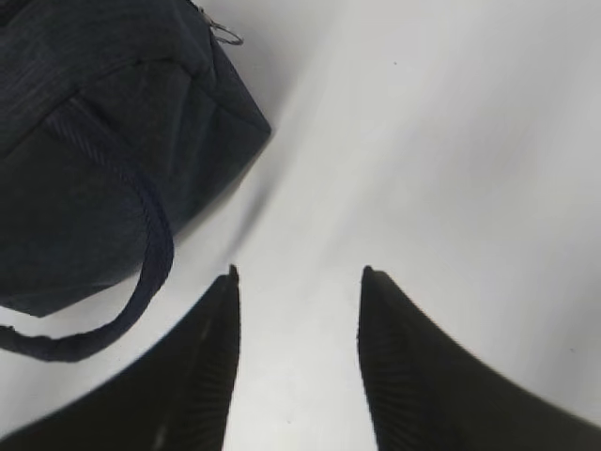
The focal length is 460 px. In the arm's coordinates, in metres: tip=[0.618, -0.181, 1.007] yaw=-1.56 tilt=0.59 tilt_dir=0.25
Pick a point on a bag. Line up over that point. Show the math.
Bag: at (95, 141)
Going straight down, the gripper lands at: (340, 286)
Gap right in the image ≈ -0.105 m
Gap up in the image ≈ 0.071 m
Image right, in the arm's axes = (cos(yaw), sin(yaw)) = (cos(-1.56), sin(-1.56)) = (0.011, -1.000)
Image up, in the arm's axes = (-sin(yaw), cos(yaw)) = (1.000, 0.011)
Move = gap right · image right + gap up · image up = -0.105 · (0.011, -1.000) + 0.071 · (1.000, 0.011) = (0.070, 0.106) m
Goal = tip + move = (0.618, -0.181) + (0.070, 0.106) = (0.688, -0.075) m
Distance to move = √(0.070² + 0.106²) = 0.127 m
Lined up before the move (within 0.02 m)? 0.127 ≥ 0.02, so no
